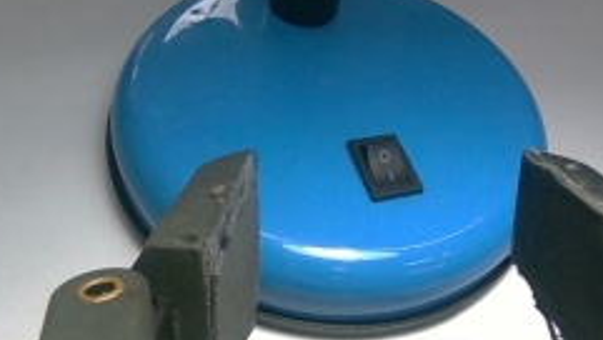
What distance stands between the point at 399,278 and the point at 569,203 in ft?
0.204

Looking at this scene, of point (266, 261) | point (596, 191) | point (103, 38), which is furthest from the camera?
point (103, 38)

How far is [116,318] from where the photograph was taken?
0.062m

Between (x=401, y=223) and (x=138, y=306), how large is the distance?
0.089 meters

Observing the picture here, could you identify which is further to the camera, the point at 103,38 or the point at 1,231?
the point at 103,38

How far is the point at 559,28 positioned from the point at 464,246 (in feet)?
0.521

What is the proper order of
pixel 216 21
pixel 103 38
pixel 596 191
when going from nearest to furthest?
pixel 596 191 < pixel 216 21 < pixel 103 38

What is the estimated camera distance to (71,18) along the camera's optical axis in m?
0.215

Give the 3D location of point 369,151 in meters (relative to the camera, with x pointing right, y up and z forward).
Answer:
(0.019, 0.005, 0.152)

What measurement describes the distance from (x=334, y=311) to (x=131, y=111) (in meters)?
0.080

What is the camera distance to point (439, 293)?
14.1 cm

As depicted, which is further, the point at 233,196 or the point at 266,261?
the point at 266,261

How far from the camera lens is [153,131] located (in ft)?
0.501

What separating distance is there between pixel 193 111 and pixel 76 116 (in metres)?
0.051

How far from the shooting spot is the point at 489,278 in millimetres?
159

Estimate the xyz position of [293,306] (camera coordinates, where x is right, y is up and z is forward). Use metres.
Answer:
(-0.002, -0.035, 0.138)

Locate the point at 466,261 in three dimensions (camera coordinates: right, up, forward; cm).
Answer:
(4.4, -2.4, 14.2)

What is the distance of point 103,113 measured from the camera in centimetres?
18.6

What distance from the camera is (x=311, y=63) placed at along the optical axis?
0.174 meters

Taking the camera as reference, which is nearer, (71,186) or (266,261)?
(266,261)

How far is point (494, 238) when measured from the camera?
0.146m

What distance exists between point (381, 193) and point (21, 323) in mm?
97

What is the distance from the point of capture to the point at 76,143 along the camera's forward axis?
17.7cm
